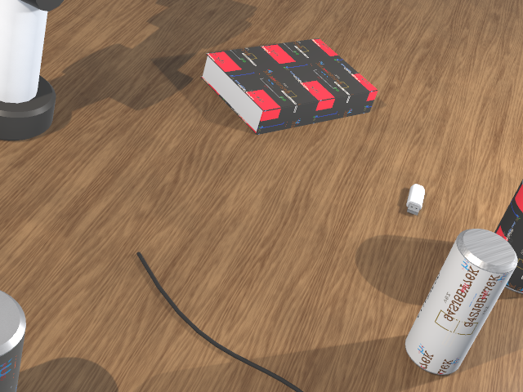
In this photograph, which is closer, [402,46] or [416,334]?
[416,334]

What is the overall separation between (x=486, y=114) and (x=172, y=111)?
43.5 cm

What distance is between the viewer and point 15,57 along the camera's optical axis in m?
0.907

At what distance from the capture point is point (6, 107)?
36.65 inches

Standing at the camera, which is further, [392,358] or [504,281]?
[392,358]

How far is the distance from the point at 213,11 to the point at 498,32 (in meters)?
0.466

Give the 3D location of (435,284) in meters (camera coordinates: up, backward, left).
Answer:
(-0.076, -0.810, -0.149)

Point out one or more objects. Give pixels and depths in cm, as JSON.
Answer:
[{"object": "plug", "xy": [415, 198], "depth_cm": 103.1}]

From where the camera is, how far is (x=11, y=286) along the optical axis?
0.797 meters

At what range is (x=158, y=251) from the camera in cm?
87.7

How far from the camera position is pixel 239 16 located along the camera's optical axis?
4.205 ft

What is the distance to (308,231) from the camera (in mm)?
956

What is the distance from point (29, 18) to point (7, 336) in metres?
0.388

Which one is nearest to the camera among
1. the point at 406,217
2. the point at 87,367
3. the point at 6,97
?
the point at 87,367

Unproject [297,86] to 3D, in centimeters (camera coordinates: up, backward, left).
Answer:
(12.9, -110.9, -4.2)

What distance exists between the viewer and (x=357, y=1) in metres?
1.417

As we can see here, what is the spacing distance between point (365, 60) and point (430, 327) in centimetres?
54.5

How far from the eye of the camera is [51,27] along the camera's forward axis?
3.732 feet
